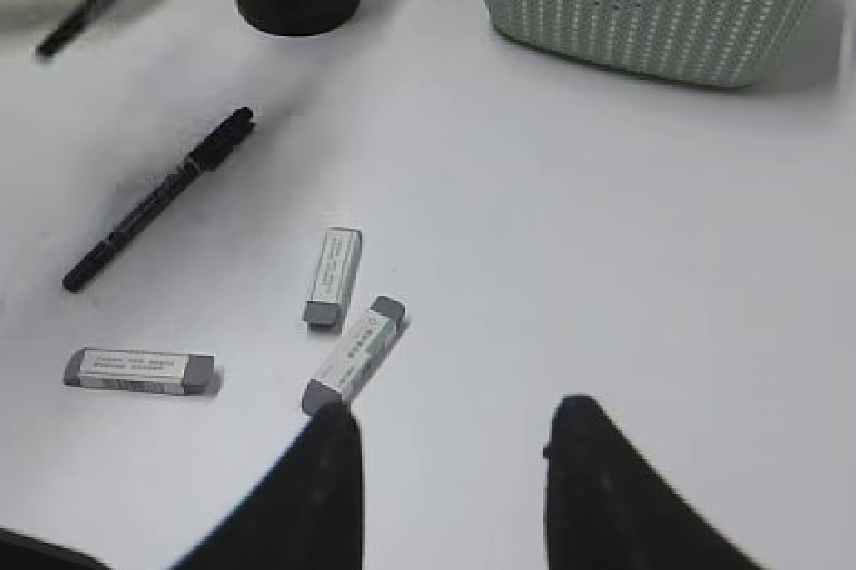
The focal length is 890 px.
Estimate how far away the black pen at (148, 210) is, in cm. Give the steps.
Physical span ≈ 13.0 cm
Edges: (65, 288), (251, 115)
Span in the image = √((251 - 65)² + (288 - 115)²) = 254 px
Depth = focal length × physical span / span in the image = 890 × 13.0 / 254 = 45.6 cm
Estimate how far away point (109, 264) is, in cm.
41.1
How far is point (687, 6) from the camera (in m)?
0.455
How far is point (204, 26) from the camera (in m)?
0.520
